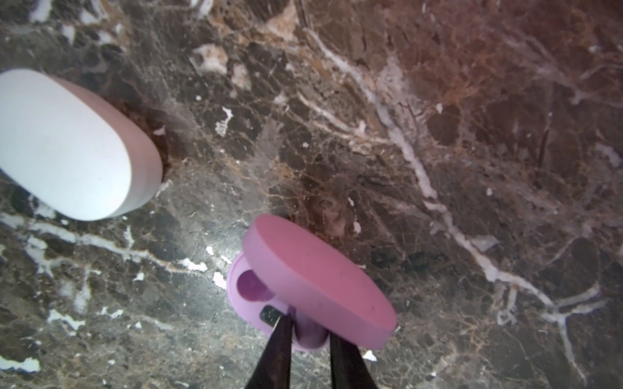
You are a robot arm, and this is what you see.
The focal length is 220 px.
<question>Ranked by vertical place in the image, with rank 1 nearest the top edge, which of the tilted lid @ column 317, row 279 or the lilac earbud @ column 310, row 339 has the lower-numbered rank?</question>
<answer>The tilted lid</answer>
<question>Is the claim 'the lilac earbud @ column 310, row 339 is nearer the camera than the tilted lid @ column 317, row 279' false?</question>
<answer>Yes</answer>
